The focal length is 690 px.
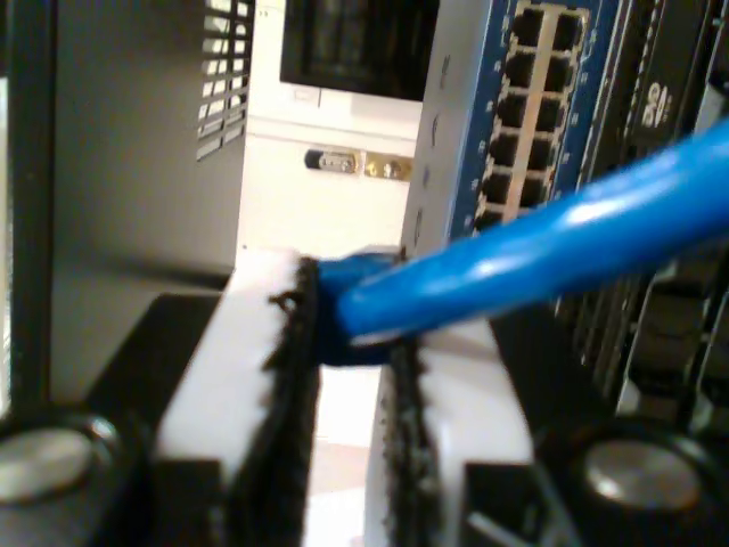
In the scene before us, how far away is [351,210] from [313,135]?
279 millimetres

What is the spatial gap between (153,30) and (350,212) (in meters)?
1.962

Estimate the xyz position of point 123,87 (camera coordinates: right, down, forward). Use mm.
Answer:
(-116, -86, 326)

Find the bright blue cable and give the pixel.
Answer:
(547,244)

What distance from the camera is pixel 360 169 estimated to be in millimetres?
2264

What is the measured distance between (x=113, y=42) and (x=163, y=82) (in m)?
0.082

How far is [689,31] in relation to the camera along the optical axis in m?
0.239

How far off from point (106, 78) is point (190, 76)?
13.9 centimetres

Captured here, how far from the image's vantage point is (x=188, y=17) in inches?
16.29

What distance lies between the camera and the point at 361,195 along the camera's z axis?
2297mm

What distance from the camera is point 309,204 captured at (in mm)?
2307

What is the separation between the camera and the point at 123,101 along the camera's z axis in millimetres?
329

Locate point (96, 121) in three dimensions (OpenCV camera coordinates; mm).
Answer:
(-119, -64, 300)

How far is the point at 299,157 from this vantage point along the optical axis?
7.424 ft

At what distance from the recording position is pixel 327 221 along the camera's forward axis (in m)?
2.323
